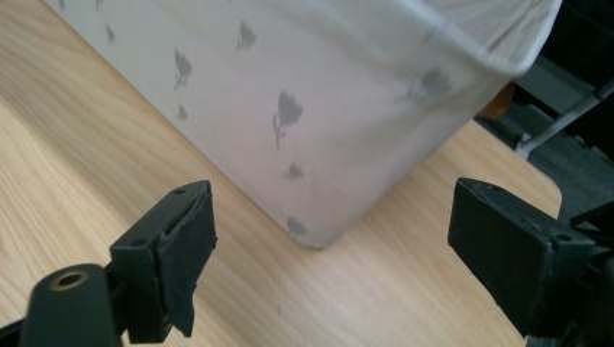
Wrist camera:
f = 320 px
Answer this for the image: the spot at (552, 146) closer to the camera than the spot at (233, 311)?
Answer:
no
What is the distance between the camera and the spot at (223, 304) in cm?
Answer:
22.0 cm
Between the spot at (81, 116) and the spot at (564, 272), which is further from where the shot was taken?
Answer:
the spot at (81, 116)
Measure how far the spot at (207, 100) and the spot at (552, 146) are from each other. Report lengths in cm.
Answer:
218.4 cm
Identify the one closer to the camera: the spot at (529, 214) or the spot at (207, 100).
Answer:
the spot at (529, 214)
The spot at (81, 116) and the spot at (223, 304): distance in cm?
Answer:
19.7 cm
